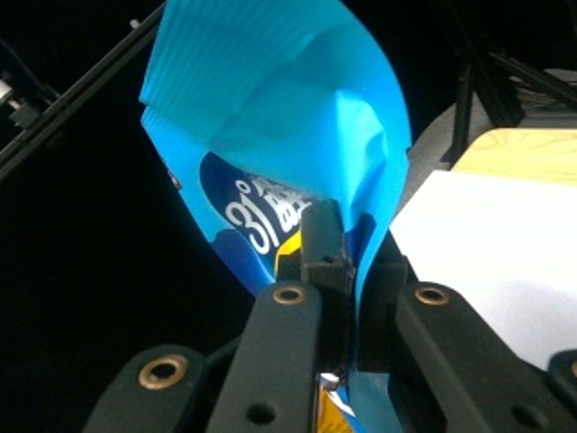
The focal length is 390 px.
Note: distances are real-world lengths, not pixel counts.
The vector from point column 503, row 197 to point column 565, row 341 has a length of 6.1 in.
Along the camera's viewing axis, point column 496, row 33 is 48.4 in out.
Measured in 3D, the distance from point column 543, row 112 to point column 329, row 267 is 60.9 in.
The photo places point column 132, row 46 at a depth of 33.8 in.
